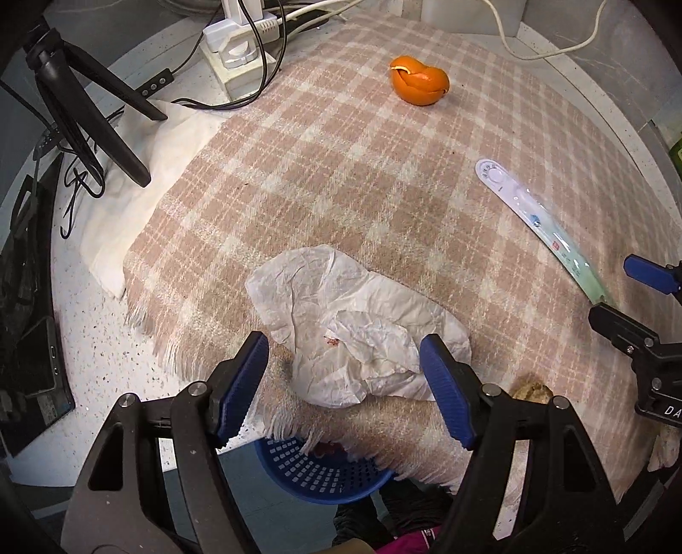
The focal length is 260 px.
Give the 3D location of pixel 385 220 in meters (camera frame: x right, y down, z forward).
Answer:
(0.026, -0.030, 0.153)

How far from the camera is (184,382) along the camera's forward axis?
5.32 inches

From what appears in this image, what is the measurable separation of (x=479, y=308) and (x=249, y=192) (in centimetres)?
15.9

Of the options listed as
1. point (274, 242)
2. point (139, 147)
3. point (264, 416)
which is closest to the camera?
point (264, 416)

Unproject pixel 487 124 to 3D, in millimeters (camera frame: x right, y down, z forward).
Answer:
(127, -127, 179)

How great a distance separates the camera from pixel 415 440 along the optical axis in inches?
4.48

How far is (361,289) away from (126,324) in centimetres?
17.3

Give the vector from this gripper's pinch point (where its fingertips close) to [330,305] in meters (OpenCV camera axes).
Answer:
(-0.005, -0.017, 0.002)

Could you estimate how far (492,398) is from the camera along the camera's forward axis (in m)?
0.069

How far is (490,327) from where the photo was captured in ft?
0.448

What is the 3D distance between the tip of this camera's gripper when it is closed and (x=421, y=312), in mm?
43

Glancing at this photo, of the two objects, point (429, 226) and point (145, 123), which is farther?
point (145, 123)

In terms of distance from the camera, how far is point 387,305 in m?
0.129

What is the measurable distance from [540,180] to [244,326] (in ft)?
0.808

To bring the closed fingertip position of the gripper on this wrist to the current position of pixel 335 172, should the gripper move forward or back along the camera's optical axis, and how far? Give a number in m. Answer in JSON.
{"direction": "forward", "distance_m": 0.031}

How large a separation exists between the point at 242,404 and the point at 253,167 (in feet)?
0.479

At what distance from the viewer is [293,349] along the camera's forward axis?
13.0 centimetres

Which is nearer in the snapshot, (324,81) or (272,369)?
(272,369)

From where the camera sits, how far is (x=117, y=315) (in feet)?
0.477

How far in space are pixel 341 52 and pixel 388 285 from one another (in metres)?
0.239

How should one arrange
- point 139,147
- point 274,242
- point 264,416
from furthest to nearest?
1. point 139,147
2. point 274,242
3. point 264,416

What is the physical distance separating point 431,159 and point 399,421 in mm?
167

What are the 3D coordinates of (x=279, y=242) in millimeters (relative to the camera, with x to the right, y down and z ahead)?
(-36, -16, 148)

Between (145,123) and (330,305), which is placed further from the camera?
(145,123)

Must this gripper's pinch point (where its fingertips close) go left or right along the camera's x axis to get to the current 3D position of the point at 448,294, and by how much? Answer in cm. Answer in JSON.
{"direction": "right", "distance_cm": 6.1}

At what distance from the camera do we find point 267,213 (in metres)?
0.153

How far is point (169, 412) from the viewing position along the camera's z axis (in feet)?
0.210
